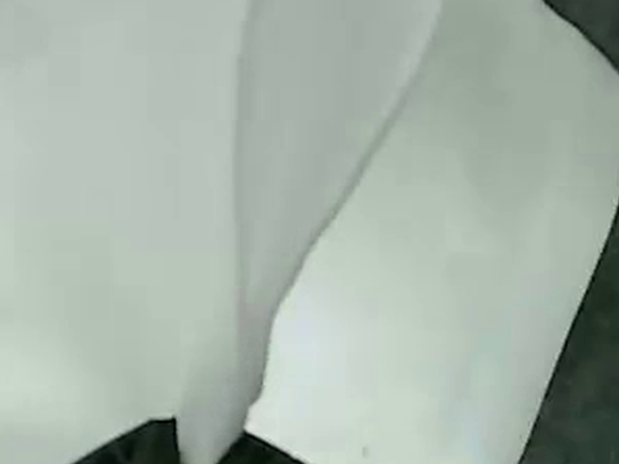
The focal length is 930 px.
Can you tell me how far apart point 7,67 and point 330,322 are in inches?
3.34

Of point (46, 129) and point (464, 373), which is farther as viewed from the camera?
point (464, 373)

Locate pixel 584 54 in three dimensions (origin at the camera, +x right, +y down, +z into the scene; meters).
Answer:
(0.053, -0.034, 0.188)

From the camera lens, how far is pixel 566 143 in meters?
0.194

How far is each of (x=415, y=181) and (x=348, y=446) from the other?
0.064 m

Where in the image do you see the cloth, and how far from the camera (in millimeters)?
(104, 141), 176 millimeters

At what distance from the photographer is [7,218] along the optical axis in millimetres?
180

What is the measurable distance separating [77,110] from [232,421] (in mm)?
73

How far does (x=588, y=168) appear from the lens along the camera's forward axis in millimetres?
196

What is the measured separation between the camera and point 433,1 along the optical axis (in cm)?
17.5

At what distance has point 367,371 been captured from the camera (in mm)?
208

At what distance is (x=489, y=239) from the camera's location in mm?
200

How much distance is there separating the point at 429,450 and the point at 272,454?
0.100 m

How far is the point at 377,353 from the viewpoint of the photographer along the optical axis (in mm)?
207

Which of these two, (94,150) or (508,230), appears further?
(508,230)

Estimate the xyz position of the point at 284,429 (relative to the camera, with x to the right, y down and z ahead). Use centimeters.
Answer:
(-0.6, 4.5, 21.2)

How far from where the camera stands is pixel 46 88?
0.173m
